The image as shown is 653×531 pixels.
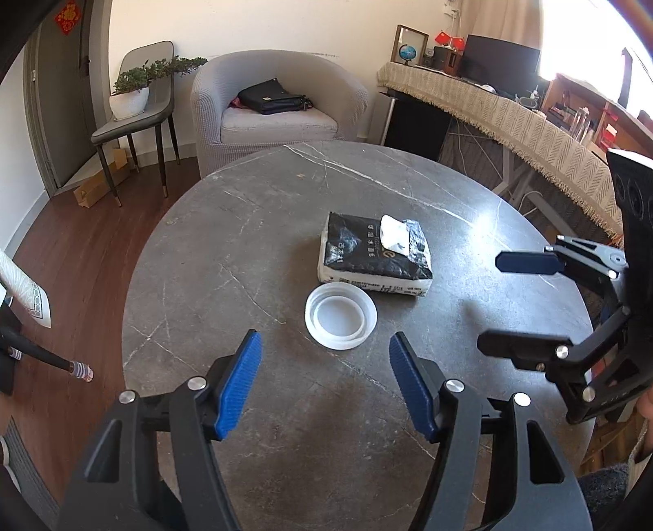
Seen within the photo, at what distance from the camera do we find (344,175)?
0.883 ft

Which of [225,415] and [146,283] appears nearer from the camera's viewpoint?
[225,415]

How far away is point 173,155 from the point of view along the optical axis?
1.28 metres

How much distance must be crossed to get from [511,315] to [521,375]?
0.180ft

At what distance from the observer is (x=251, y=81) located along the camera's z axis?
39.69 inches

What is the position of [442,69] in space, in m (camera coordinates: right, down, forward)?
(0.762, -1.301, 1.093)

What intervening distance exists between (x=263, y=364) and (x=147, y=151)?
1.76 metres

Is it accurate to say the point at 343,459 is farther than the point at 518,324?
No

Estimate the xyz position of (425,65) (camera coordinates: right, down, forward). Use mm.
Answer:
(668, -1362, 1145)

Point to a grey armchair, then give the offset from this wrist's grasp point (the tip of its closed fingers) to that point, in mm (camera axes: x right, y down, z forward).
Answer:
(280, 125), offset (-170, -601, 723)

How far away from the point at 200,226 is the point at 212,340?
103 millimetres

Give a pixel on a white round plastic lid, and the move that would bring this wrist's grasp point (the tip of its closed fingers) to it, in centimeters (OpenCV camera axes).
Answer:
(341,315), offset (1.0, -0.8, 1.5)

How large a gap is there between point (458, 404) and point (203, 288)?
151mm

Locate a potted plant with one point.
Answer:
[135, 92]

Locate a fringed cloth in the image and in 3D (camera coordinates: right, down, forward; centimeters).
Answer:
(510, 119), at (68.0, -55.4, 59.5)

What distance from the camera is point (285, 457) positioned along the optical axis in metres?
0.09

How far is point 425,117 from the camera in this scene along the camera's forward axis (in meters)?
1.27

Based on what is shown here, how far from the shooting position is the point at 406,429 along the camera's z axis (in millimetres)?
107

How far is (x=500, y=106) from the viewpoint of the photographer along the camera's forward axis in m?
0.62

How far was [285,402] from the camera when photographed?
0.366 ft

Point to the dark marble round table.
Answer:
(253, 229)

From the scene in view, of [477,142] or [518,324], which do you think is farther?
[477,142]
